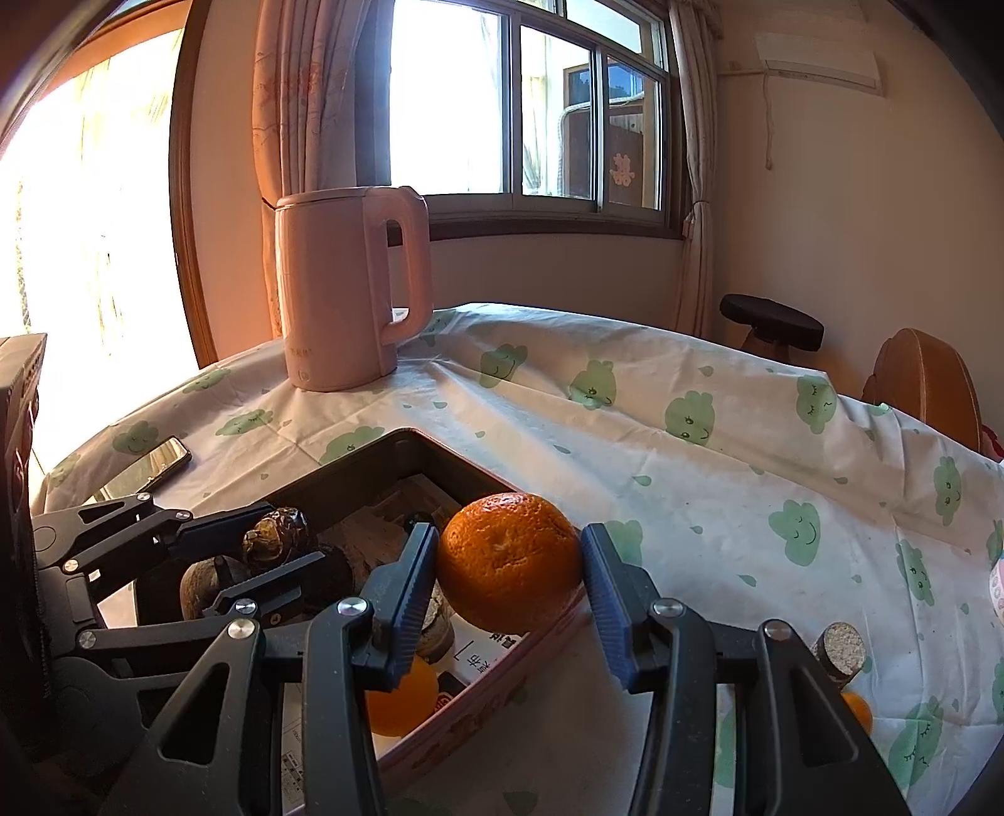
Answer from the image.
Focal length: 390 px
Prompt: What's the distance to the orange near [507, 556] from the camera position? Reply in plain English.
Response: Maybe 4.0 inches.

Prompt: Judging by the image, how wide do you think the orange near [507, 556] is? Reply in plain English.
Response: Somewhere near 1.7 inches.

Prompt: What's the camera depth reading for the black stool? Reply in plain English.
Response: The depth is 57.3 inches.

